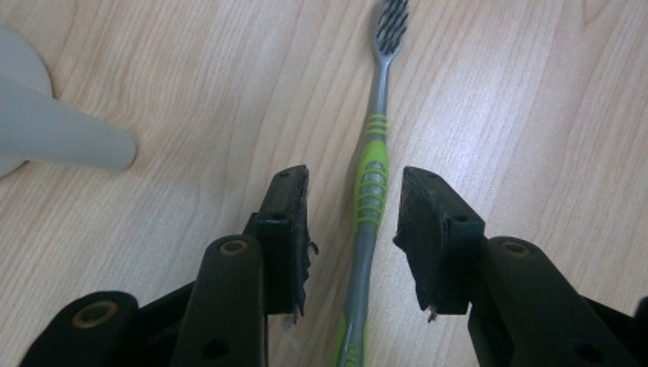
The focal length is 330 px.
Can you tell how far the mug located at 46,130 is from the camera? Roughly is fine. Around 0.09 m
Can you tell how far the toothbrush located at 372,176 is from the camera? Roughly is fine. Around 0.13 m
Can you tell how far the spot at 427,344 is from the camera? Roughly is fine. Around 0.14 m
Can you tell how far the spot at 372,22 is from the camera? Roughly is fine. Around 0.15 m
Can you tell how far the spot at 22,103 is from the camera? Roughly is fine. Around 0.08 m
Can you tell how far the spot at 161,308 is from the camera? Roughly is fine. Around 0.06 m
